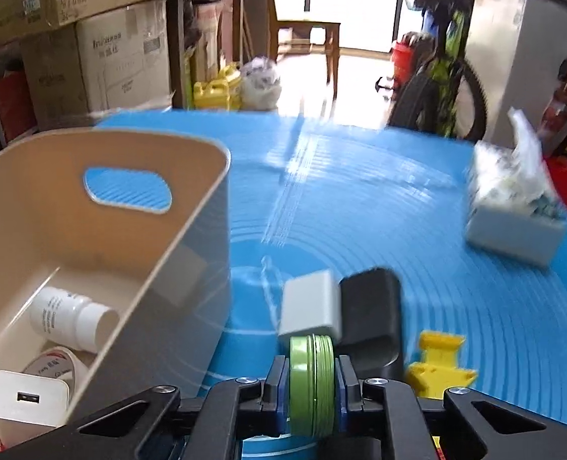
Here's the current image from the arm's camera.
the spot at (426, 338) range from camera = 219mm
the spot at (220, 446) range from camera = 62mm
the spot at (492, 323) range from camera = 249mm
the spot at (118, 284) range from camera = 278mm
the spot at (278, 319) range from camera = 257mm
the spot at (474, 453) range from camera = 58mm
